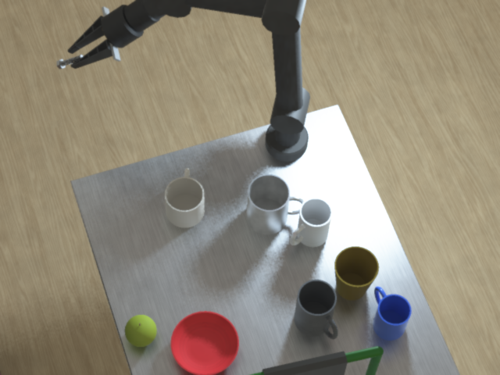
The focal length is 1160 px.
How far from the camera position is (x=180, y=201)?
2.534 meters

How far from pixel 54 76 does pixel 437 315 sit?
1355 mm

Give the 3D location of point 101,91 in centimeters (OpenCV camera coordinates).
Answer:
(-45.2, -29.3, 352.4)

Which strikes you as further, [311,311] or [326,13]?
[326,13]

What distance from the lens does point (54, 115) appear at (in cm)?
347.9

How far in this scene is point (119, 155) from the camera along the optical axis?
3418mm

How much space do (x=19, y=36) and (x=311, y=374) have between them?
6.603 feet

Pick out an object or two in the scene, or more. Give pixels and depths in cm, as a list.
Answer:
- cup [355,272]: 246.0 cm

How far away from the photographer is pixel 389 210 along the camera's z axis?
132.14 inches

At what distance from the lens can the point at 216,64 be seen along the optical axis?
11.753ft

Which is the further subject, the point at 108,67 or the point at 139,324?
the point at 108,67

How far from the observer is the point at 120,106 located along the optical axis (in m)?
3.500

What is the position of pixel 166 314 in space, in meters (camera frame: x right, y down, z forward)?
(-0.174, 0.264, 2.412)

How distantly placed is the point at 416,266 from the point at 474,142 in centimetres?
45.7

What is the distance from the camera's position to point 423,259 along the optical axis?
328.4cm

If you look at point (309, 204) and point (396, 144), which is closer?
point (309, 204)

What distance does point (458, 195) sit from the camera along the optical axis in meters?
3.386

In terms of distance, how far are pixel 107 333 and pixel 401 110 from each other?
1.116m
